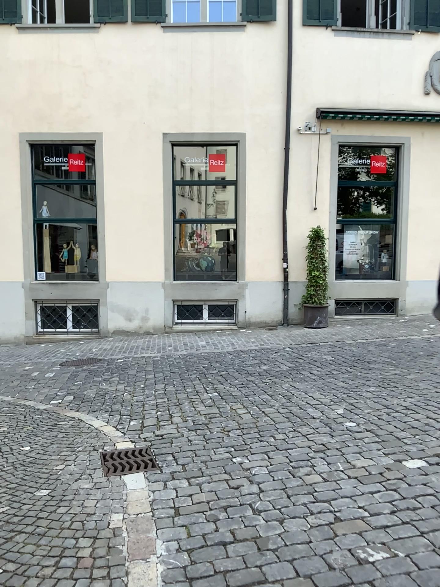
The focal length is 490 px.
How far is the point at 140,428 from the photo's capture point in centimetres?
442

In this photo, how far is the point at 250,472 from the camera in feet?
11.0

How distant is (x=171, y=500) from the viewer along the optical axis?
9.87 feet

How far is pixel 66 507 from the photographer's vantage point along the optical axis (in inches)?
117

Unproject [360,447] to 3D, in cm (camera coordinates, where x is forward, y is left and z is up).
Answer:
(365, -104, -116)

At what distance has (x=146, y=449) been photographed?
153 inches

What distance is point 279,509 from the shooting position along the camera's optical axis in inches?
111

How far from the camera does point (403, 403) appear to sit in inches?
181

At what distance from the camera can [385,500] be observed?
282 centimetres

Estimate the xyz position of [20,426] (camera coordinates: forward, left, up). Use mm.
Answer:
(4539, 1864, -1253)

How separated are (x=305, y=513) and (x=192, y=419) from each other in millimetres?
2024

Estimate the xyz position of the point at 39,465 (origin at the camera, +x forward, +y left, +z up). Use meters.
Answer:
(3.62, 1.35, -1.29)

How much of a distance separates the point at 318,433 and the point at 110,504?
1.81m

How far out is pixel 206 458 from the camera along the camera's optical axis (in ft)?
12.0
